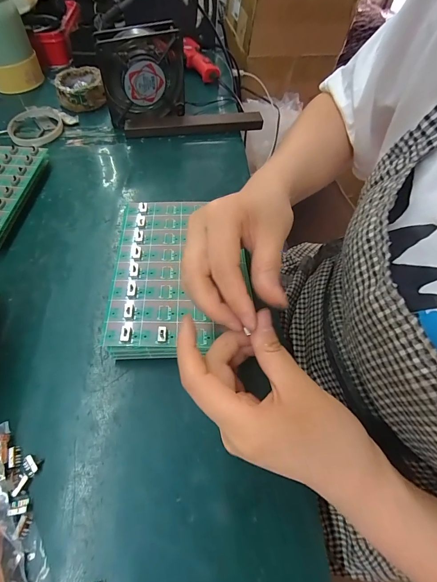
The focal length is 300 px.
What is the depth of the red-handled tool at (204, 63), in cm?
58.4
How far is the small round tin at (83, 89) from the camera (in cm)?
52.9
